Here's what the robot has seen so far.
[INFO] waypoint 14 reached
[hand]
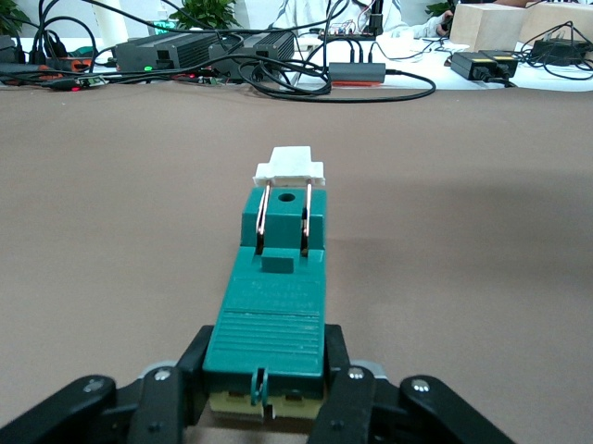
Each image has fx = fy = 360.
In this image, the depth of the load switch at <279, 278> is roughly 0.161 m.
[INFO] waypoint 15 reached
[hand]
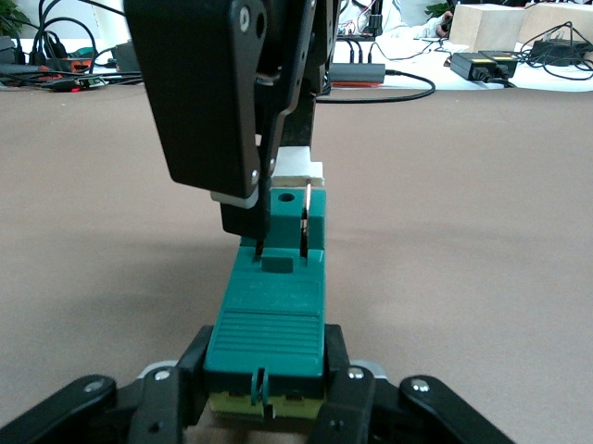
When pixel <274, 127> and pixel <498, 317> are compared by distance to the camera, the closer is pixel <274, 127>.
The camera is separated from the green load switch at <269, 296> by 0.152 m.
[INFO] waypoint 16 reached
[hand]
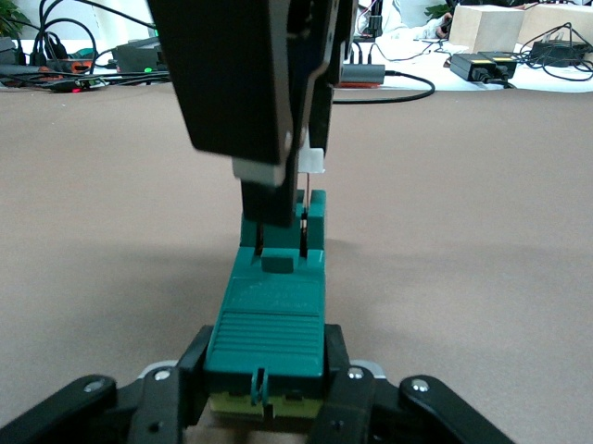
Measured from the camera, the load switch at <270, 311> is 0.146 m away.
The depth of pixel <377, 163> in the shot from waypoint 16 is 0.337 m.
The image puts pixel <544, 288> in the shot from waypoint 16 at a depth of 0.198 m.
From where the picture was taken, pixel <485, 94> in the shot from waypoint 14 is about 0.526 m away.
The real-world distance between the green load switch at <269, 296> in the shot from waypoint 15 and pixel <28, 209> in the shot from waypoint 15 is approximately 0.238 m.
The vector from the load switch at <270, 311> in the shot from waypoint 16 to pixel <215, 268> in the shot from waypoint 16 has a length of 0.082 m.
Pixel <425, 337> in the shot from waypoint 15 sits 0.173 m from the camera.
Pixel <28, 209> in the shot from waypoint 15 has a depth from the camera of 0.277 m.
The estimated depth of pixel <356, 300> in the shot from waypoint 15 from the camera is 0.194 m.
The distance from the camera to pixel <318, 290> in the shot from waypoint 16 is 0.155 m.
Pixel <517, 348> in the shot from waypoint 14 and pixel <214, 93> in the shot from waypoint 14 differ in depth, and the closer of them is pixel <517, 348> in the shot from waypoint 14.
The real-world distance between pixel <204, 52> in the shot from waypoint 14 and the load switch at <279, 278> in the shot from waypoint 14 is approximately 0.673 m.
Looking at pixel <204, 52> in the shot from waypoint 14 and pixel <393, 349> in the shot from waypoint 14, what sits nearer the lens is pixel <393, 349> in the shot from waypoint 14.
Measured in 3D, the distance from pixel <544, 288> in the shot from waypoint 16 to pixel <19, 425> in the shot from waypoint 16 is 0.234 m.
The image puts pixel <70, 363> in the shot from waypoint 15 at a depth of 0.163 m.
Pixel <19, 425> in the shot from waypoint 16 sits 0.091 m from the camera.
